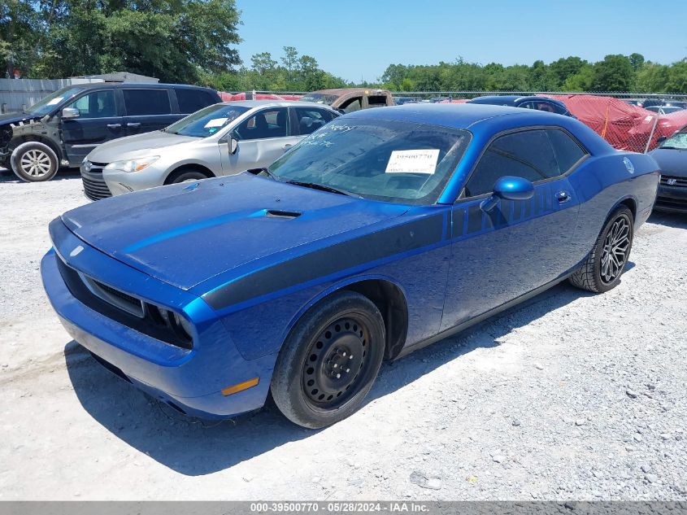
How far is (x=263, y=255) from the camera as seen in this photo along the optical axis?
2.65 metres

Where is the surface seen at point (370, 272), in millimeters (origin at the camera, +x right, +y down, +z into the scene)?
(142, 78, 2965)

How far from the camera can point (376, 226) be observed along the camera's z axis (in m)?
3.06

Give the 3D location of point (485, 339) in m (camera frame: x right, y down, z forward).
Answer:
(1.06, 0.61, 4.18)

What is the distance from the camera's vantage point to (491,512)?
2.51m

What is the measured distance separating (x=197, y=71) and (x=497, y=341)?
2639cm

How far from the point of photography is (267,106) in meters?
8.02

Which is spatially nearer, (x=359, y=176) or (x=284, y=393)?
(x=284, y=393)

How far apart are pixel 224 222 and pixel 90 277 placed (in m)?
0.74

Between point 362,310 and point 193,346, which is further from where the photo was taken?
point 362,310

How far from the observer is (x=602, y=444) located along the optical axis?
301 cm

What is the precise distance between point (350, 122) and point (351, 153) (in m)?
0.53

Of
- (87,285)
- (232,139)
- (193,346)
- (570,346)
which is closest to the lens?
(193,346)

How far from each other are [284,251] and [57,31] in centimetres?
2670

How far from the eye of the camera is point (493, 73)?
65.8 metres

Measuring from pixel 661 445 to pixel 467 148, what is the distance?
6.66 ft

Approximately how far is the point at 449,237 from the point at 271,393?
139 cm

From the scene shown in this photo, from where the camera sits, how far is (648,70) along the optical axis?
76.0m

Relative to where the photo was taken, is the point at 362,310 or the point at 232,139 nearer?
the point at 362,310

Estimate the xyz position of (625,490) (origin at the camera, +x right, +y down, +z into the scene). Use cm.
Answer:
(135, 112, 268)

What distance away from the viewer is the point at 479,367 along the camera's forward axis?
12.4 feet

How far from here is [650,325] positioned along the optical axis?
4.53 m

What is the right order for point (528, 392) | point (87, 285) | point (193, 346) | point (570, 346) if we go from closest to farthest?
point (193, 346) < point (87, 285) < point (528, 392) < point (570, 346)
